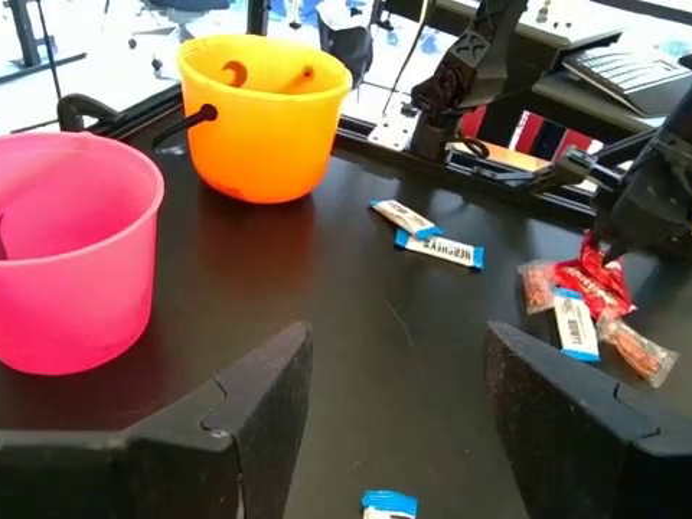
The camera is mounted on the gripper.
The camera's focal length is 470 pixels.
<question>If you measured from the camera, how much farther would the surface at <271, 335> be than the surface at <375, 489> (cm)? Answer in a sentence.</question>
<answer>The additional distance from the camera to the surface at <271, 335>, beyond the surface at <375, 489>, is 8.1 cm.</answer>
<question>What is the Euclidean distance between the surface at <271, 335> and the surface at <319, 268> (cm)? Answer in a sentence.</question>
<answer>Taking depth into account, the surface at <271, 335> and the surface at <319, 268> are 9.6 cm apart.</answer>
<question>From where this photo was taken, how far away is the surface at <570, 351> (cm)? Answer in a sentence.</question>
<answer>From the lens, the surface at <570, 351> is about 41.0 cm away.</answer>
<question>What's the distance from my viewpoint to the surface at <635, 193> (cm)? Answer in a sentence.</question>
<answer>The surface at <635, 193> sits 40.9 cm from the camera.</answer>
